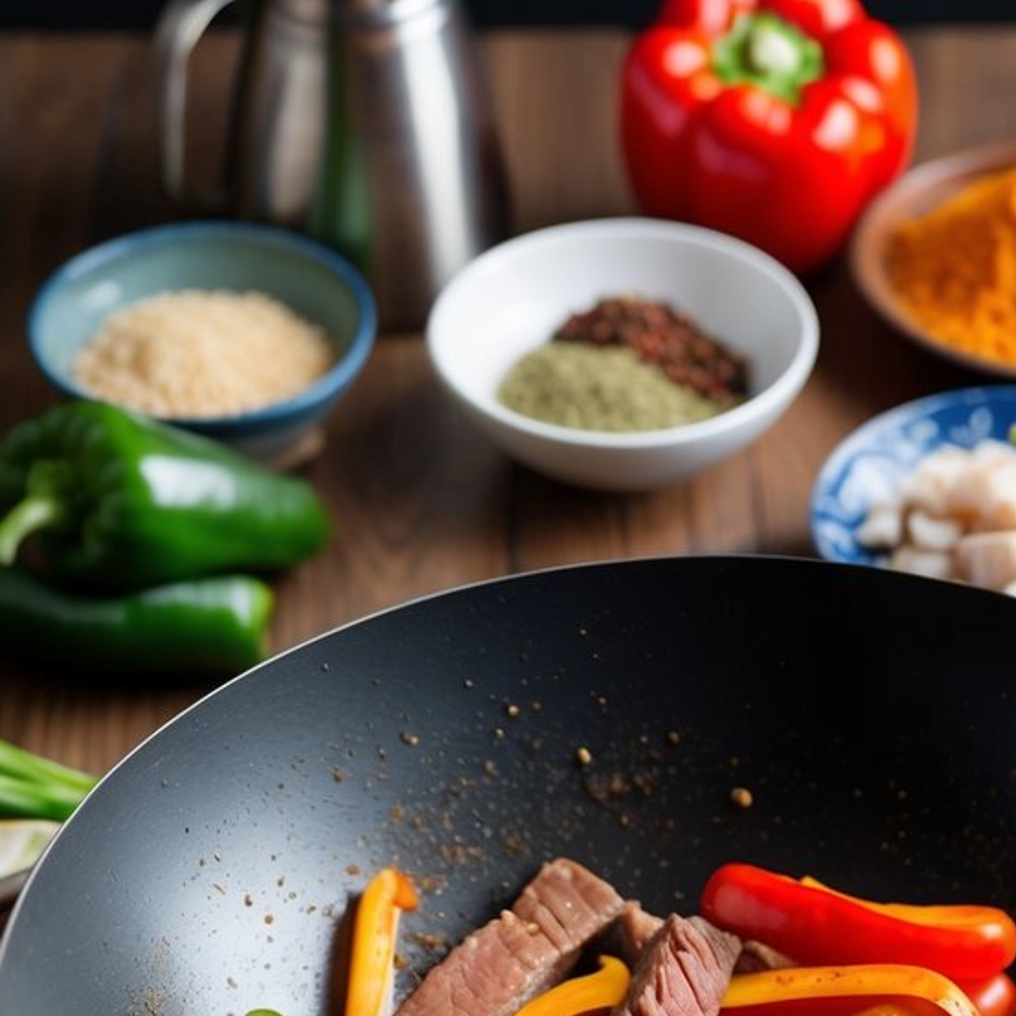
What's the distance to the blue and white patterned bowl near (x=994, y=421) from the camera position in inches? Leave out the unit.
42

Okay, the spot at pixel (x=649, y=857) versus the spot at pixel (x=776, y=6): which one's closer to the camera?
spot at pixel (x=649, y=857)

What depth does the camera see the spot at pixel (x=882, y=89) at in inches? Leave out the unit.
44

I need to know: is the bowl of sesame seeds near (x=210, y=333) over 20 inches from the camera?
yes

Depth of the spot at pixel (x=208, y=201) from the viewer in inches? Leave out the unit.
44

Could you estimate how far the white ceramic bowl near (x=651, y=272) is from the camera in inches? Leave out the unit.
43

